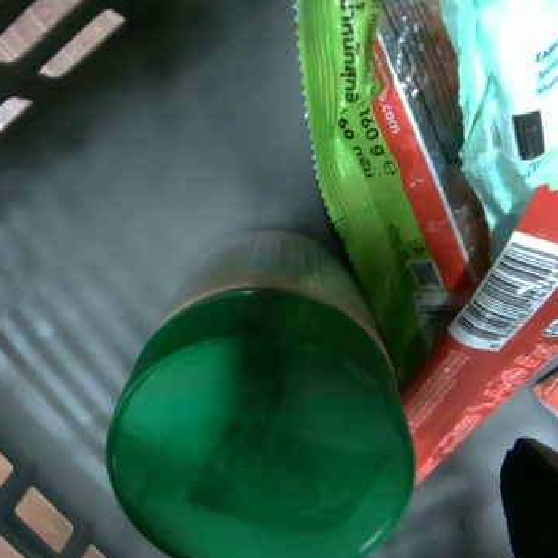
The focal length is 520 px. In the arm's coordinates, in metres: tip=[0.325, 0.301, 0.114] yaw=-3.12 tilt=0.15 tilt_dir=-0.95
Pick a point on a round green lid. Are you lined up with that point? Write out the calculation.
Round green lid: pixel (260, 448)
Where the gripper would land: (249, 440)
Offset right in the picture ≈ 0.002 m
Offset up in the picture ≈ -0.001 m
Picture right, in the arm's axes = (cos(yaw), sin(yaw)) = (cos(-3.12), sin(-3.12)) = (-1.000, -0.022)
Picture up, in the arm's axes = (-sin(yaw), cos(yaw)) = (0.022, -1.000)
Move = offset right × picture right + offset up × picture up = 0.002 × (-1.000, -0.022) + (-0.001) × (0.022, -1.000) = (-0.002, 0.001) m
New position = tip + move = (0.325, 0.301) + (-0.002, 0.001) = (0.323, 0.302) m
Length of the move = √((-0.002)² + 0.001²) = 0.002 m
Lined up (within 0.02 m)? 0.002 < 0.02, so yes
